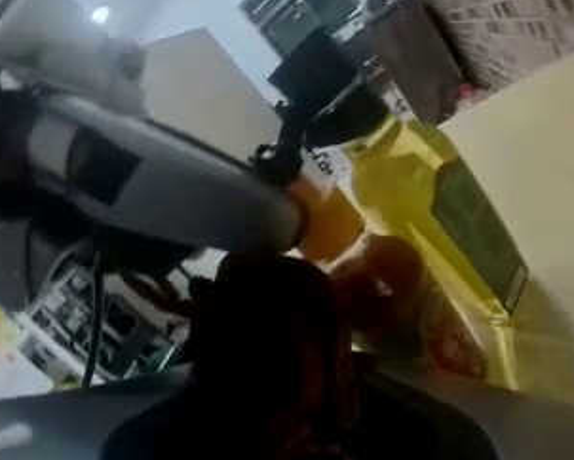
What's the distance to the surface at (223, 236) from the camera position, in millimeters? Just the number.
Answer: 83
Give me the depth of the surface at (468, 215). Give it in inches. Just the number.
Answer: 4.9
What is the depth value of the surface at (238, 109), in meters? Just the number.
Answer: 1.848
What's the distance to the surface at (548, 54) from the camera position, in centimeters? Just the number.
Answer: 43.5
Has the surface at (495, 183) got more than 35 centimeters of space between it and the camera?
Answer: no
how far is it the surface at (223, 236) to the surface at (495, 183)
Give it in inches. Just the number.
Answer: 11.8
